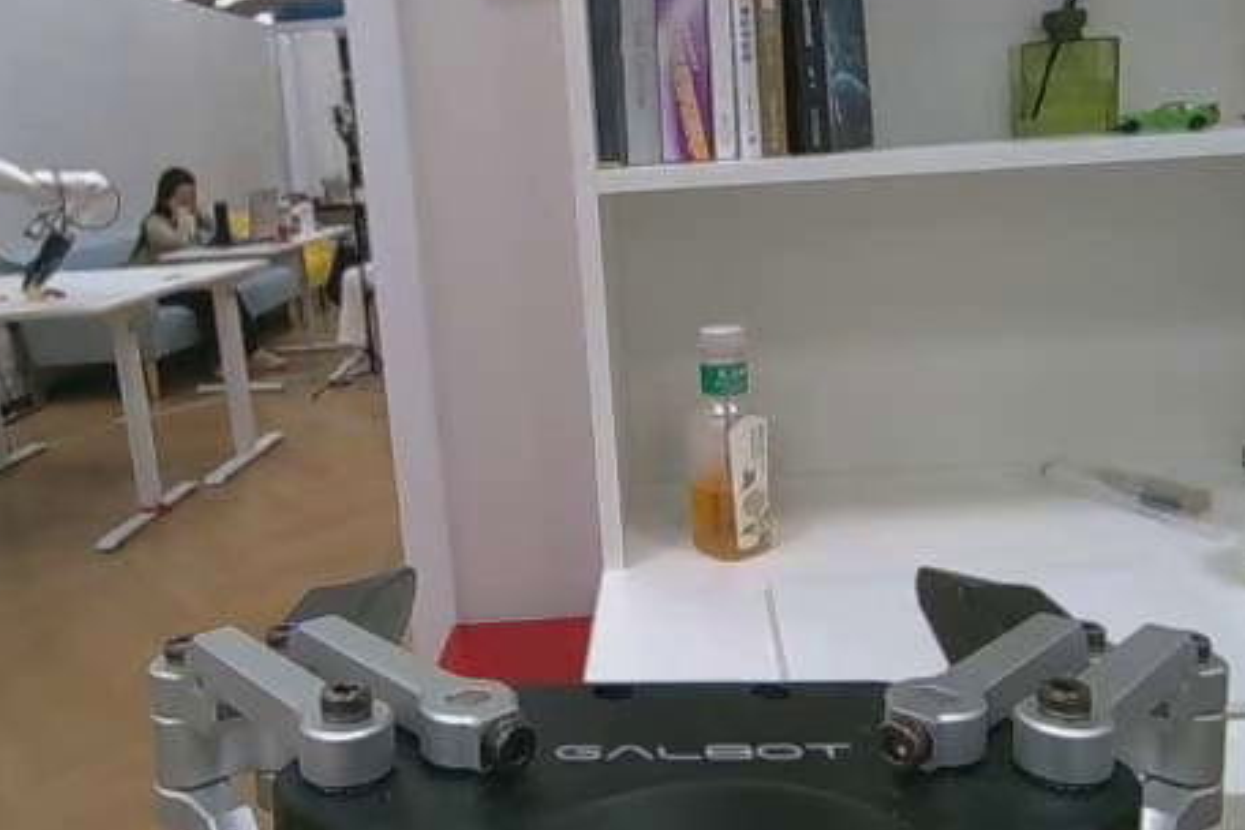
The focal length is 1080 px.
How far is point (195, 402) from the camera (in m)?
4.98
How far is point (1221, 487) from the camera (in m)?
1.04
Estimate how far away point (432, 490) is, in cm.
118.2
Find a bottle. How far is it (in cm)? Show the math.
Pixel: (727, 443)
Edges: (733, 326), (733, 558)
Apparent size = 558 - 326 = 232 px
Physical size ~ 20.2 cm
Depth = focal length * physical size / apparent size = 1080 * 20.2 / 232 = 94.0 cm
